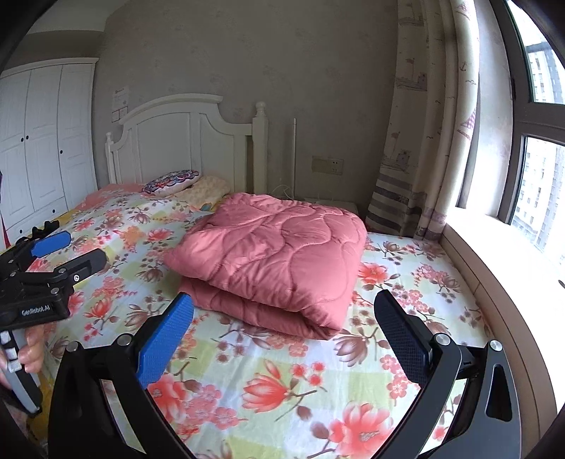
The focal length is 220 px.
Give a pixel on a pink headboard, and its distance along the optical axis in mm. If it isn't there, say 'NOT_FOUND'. NOT_FOUND
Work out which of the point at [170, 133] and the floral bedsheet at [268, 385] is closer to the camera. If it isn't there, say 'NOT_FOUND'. The floral bedsheet at [268, 385] is in front.
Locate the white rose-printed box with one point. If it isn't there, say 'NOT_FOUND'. NOT_FOUND
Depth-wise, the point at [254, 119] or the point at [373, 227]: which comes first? That would be the point at [373, 227].
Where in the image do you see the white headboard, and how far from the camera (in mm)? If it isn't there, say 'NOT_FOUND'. [184, 141], 1251 mm
